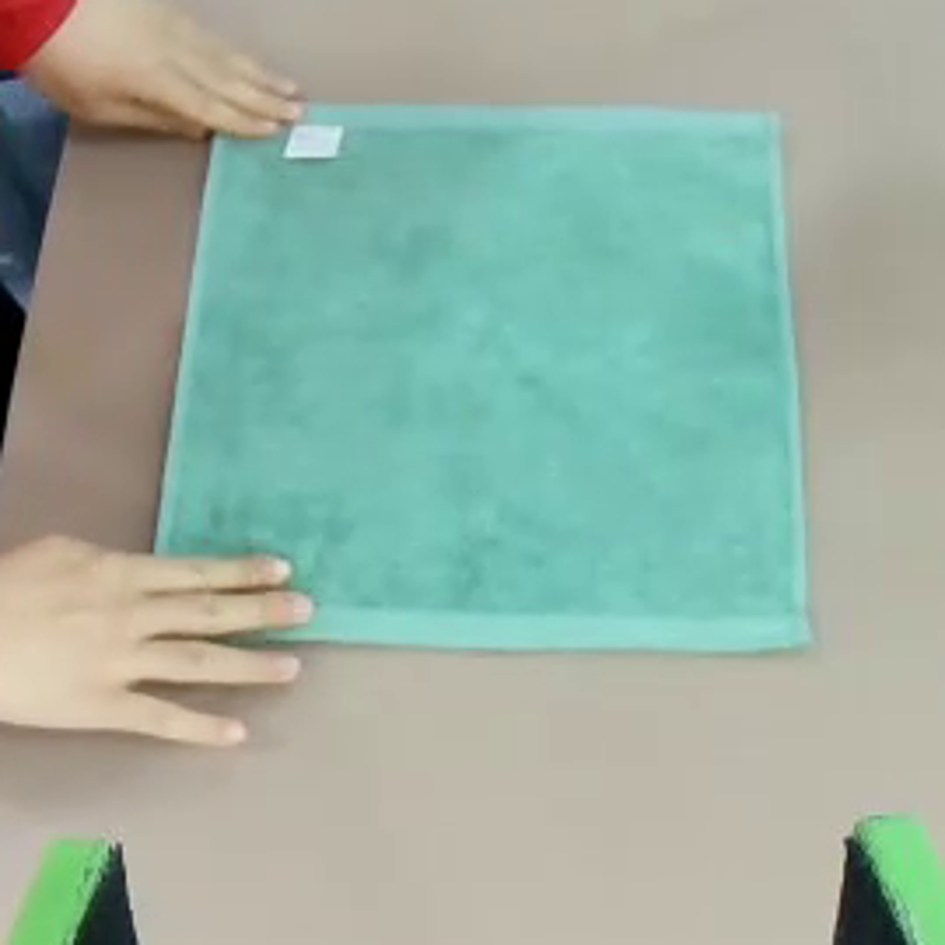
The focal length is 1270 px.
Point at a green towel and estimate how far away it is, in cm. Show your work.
Position in the image: (491, 383)
Edges: (178, 374), (794, 383)
Size in pixels = √((794 − 178)² + (383 − 374)²) = 616 px
True size ≈ 34.7 cm
Distance = focal length × true size ÷ size in pixels = 1270 × 34.7 ÷ 616 = 71.5 cm
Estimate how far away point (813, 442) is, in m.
0.677
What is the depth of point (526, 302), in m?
0.713
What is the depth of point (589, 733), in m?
0.628
